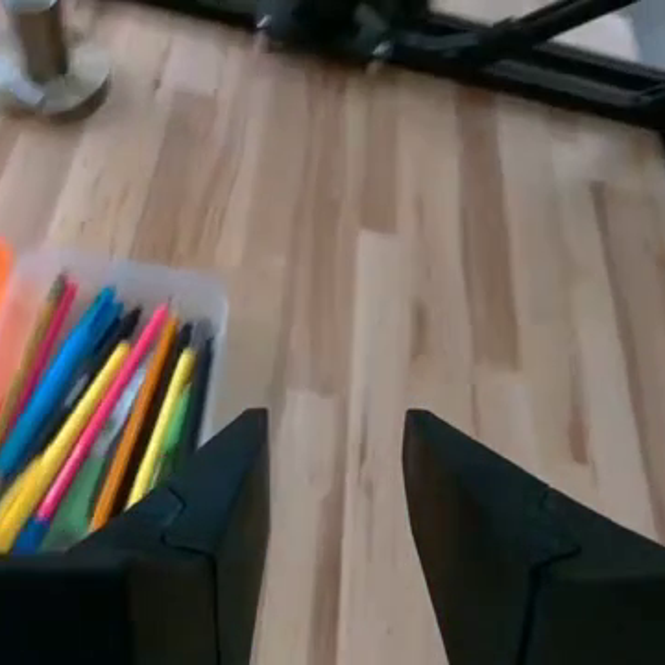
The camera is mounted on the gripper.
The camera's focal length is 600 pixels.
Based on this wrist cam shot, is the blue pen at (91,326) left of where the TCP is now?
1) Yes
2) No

1)

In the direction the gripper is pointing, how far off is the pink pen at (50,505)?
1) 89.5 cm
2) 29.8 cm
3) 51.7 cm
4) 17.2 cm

4)

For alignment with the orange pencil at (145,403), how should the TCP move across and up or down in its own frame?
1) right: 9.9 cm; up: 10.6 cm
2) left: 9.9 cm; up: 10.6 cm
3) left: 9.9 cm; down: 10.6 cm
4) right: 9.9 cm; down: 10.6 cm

3)

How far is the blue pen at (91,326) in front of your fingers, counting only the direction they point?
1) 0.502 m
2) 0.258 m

2)

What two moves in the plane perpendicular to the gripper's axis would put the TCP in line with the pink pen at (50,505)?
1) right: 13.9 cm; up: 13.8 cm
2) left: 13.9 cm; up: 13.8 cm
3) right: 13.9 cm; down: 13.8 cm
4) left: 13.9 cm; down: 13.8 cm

4)

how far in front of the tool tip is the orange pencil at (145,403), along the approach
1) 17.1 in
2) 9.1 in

2)

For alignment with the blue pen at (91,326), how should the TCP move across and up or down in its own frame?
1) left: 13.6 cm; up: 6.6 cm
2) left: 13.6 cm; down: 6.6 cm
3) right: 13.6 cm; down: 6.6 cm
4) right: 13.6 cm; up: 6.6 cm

2)

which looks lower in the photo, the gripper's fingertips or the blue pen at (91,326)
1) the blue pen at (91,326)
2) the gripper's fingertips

2)

